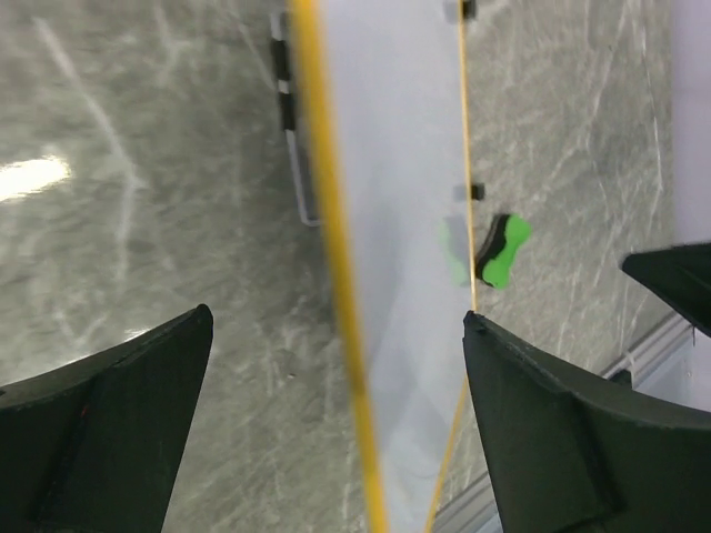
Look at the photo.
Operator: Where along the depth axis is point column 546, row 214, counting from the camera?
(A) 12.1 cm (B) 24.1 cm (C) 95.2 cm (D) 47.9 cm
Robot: D
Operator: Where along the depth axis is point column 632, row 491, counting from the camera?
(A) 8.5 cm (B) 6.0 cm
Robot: B
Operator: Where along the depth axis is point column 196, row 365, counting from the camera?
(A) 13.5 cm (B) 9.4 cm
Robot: A
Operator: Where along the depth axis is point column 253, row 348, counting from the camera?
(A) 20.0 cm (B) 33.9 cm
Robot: B
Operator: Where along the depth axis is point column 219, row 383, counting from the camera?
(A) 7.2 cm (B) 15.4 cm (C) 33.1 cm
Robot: C
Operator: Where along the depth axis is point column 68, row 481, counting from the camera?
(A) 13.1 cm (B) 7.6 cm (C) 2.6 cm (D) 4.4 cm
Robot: B
